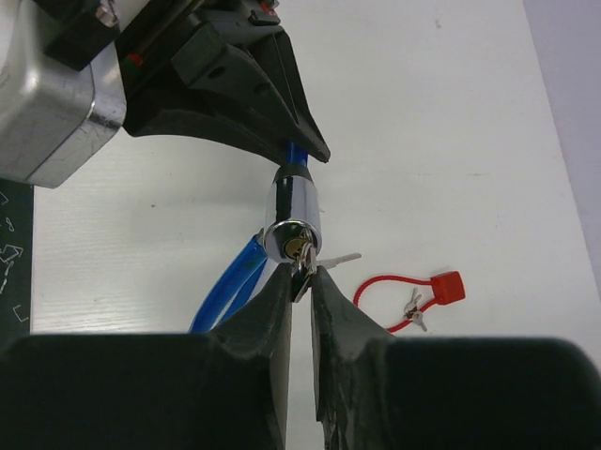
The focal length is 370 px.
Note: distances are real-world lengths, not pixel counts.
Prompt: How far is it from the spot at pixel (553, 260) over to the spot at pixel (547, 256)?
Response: approx. 1.2 centimeters

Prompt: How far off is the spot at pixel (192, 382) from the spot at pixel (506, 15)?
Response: approx. 76.4 centimeters

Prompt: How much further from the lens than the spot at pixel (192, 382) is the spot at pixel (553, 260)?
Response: approx. 47.8 centimeters

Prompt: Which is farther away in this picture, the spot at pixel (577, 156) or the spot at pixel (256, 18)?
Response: the spot at pixel (577, 156)

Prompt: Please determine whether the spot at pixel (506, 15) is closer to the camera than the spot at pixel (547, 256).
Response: nope

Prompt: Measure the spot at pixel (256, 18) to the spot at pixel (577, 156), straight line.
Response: approx. 58.4 centimeters

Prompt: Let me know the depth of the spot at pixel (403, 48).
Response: approx. 50.3 centimeters

